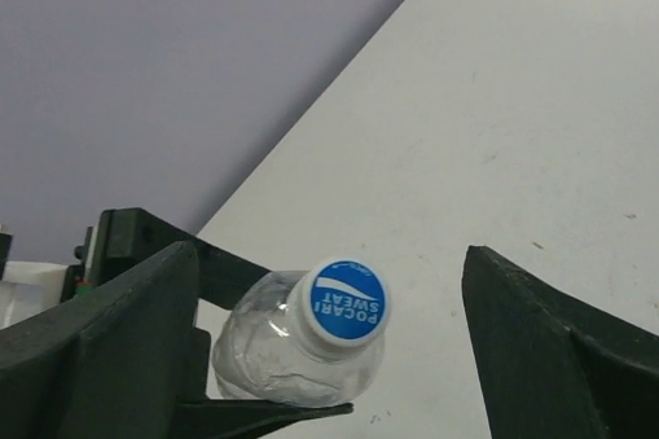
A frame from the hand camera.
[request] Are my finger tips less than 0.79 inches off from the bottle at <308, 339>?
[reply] No.
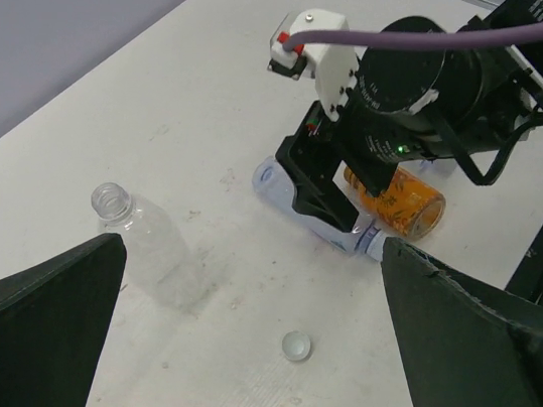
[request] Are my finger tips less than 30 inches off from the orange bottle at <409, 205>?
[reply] Yes.
